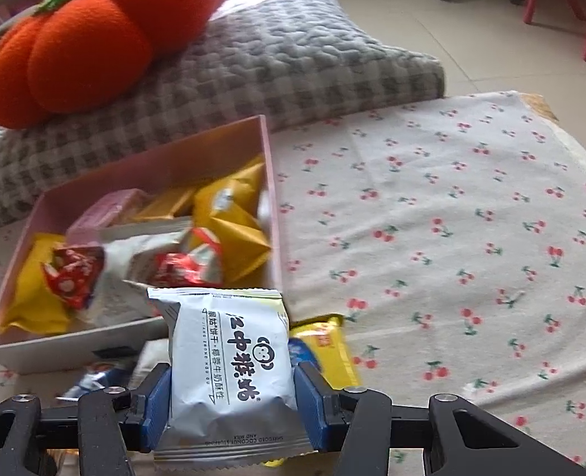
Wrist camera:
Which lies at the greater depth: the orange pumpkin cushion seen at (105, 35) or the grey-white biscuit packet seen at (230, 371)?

The orange pumpkin cushion is further.

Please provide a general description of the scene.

A black gripper is positioned at a white packet with dark printed lettering, in front of an open box filled with wrapped packets. The surface is covered by a white cloth with a small red and green floral pattern. A grey textured fabric item and a plush orange object are visible behind the box.

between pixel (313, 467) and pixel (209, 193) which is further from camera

That's pixel (209, 193).

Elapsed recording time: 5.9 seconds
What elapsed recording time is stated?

5.9 seconds

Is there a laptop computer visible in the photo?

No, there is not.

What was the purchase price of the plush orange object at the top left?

The price of that object cannot be determined from the photo.

